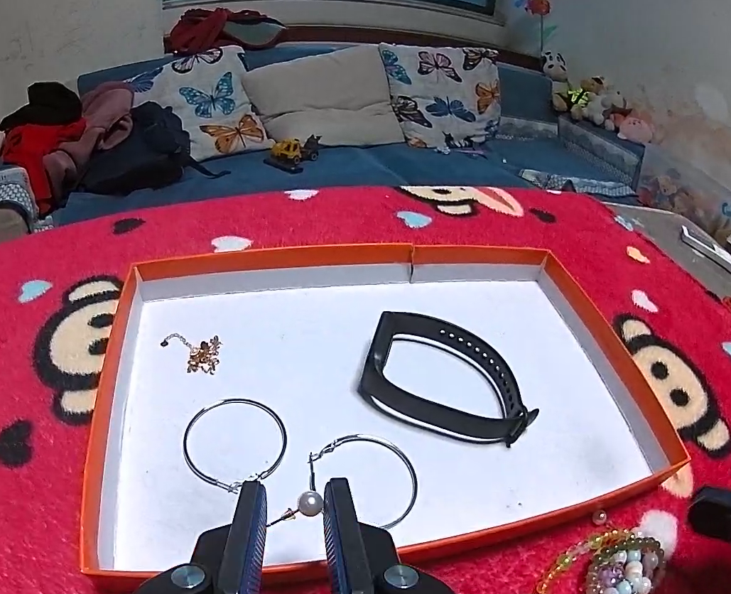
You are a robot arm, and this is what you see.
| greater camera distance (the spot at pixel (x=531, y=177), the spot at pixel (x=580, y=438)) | The spot at pixel (x=531, y=177). |
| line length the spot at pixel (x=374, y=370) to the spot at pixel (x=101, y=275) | 0.23m. |
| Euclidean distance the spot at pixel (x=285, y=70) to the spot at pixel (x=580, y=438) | 1.66m. |
